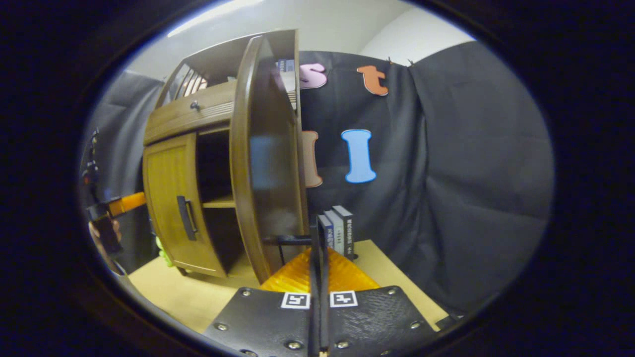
[INFO] depth reading for pixel 197,243 (centimeters): 36.0
[INFO] pixel 422,114 distance from lens (centimeters): 87.6
[INFO] depth of pixel 307,151 (centimeters): 82.6
[INFO] Euclidean pixel 223,250–pixel 307,151 (centimeters): 67.0
